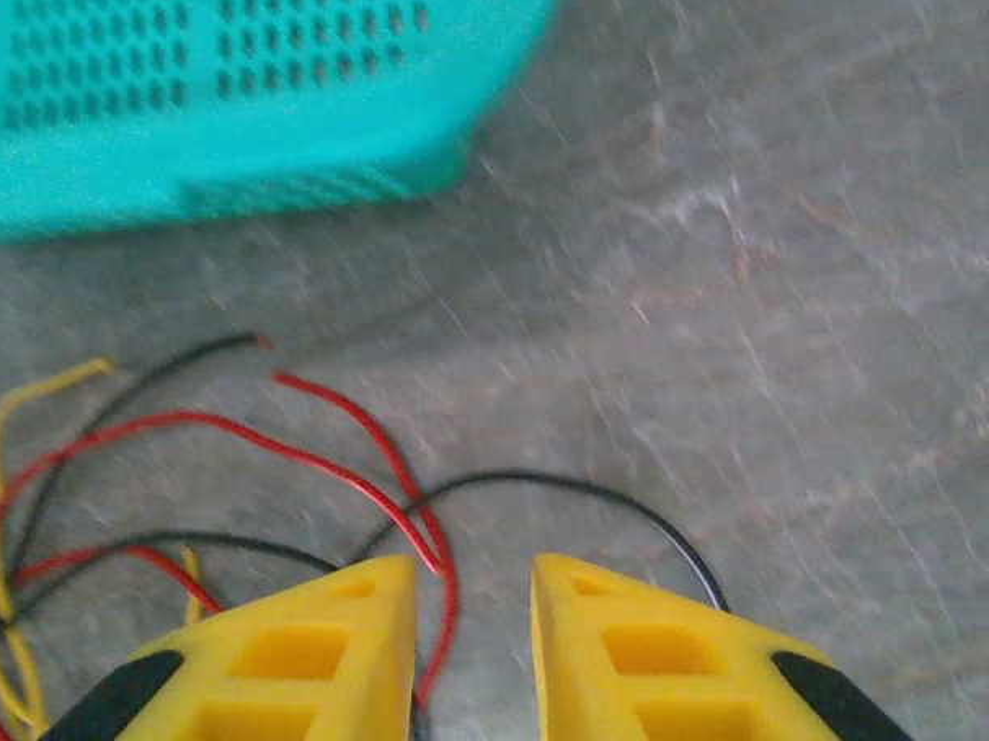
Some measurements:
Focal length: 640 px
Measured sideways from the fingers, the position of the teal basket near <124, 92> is 0.128 m to the left.
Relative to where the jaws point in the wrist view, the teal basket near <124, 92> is 0.054 m up.
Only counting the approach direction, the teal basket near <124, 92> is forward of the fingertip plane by 0.179 m.
